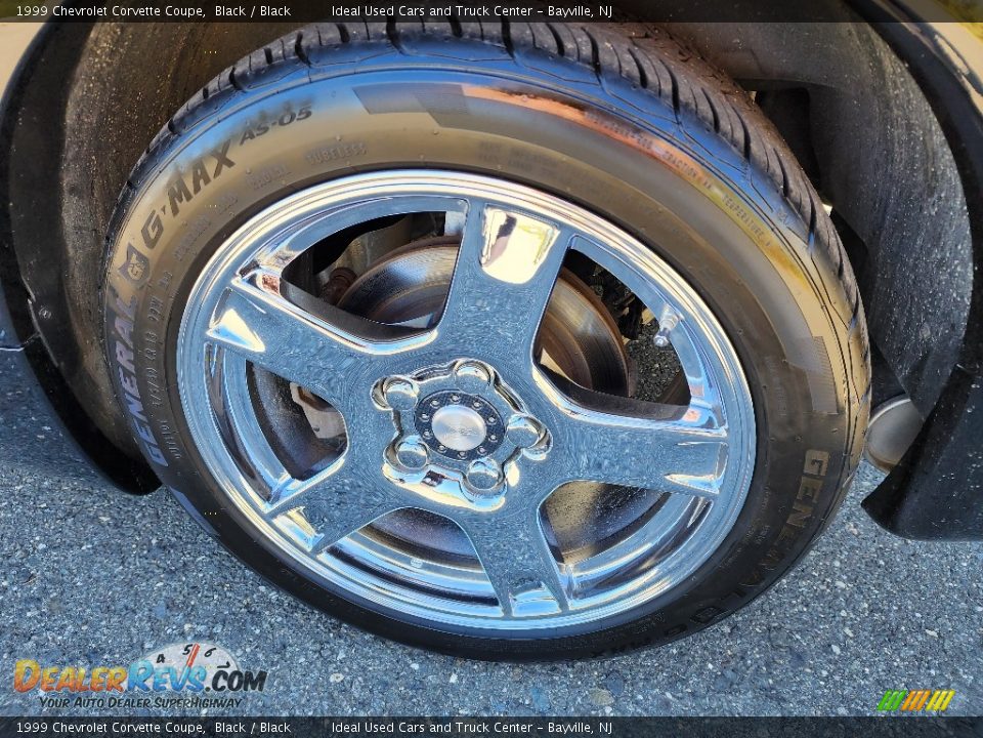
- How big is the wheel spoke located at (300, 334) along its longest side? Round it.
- About 0.16 metres.
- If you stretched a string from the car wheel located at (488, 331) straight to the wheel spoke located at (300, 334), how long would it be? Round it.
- About 0.16 metres, straight-line.
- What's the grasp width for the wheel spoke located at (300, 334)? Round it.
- Close to 0.07 metres.
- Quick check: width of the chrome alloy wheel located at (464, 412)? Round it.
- It measures about 0.49 metres.
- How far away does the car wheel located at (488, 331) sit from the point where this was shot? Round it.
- Depth: 0.99 metres.
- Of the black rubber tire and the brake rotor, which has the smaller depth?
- The black rubber tire sits closer.
